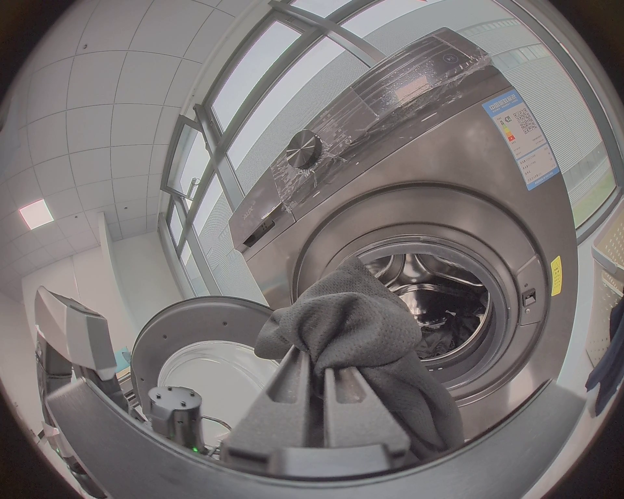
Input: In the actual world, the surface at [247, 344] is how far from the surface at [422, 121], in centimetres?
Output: 43.3 centimeters
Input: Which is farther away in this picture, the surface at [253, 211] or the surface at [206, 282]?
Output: The surface at [206, 282]
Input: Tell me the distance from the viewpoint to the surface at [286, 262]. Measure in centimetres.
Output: 32.5 centimeters
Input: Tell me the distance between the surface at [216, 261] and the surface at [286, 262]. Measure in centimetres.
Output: 223.2 centimeters
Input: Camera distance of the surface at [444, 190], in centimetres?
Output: 15.8 centimeters
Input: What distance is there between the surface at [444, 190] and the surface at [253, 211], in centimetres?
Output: 32.2 centimeters
